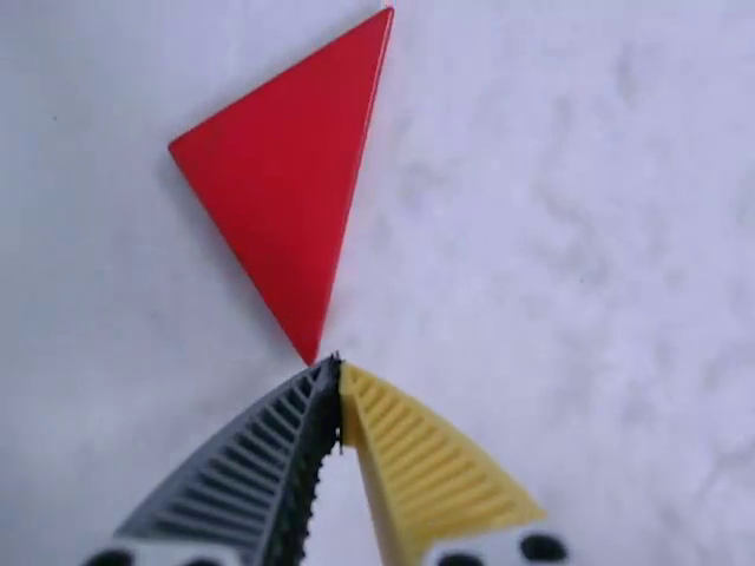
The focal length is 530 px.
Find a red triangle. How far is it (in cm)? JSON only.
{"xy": [284, 177], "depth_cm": 13.8}
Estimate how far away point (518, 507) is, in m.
0.084
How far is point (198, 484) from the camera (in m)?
0.087
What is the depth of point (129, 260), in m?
0.145
